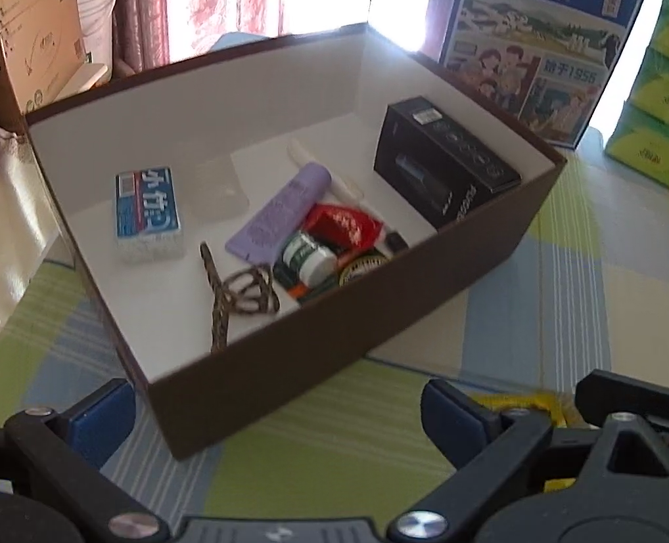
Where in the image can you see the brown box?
[337, 362]

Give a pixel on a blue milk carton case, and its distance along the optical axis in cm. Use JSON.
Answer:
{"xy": [546, 10], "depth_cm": 43.1}

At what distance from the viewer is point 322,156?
485mm

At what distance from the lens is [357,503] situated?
28.6 cm

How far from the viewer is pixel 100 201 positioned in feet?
1.31

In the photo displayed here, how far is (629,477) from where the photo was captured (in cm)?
6.7

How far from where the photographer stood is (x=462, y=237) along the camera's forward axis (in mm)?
302

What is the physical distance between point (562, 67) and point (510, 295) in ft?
0.93

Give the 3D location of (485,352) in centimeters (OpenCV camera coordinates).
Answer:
(12.0, 6.3, 37.3)

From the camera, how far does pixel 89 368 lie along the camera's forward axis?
31.0 centimetres

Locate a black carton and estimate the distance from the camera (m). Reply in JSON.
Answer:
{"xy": [447, 171], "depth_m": 0.401}

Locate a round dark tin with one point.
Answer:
(363,267)

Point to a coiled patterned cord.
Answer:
(238, 302)

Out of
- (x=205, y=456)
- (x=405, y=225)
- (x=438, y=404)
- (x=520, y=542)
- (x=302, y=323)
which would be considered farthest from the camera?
(x=405, y=225)

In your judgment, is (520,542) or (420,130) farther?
(420,130)

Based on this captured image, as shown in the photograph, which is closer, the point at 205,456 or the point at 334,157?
the point at 205,456

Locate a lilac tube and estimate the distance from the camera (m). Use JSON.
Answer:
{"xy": [280, 215], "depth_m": 0.401}

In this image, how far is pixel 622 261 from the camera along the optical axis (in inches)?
18.37

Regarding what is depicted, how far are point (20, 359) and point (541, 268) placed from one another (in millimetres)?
451

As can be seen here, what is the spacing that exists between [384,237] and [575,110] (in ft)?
1.08

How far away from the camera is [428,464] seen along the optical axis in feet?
1.02

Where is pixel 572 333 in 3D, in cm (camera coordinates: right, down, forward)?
(21.2, 5.5, 39.7)

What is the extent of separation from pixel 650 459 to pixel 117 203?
0.39 meters
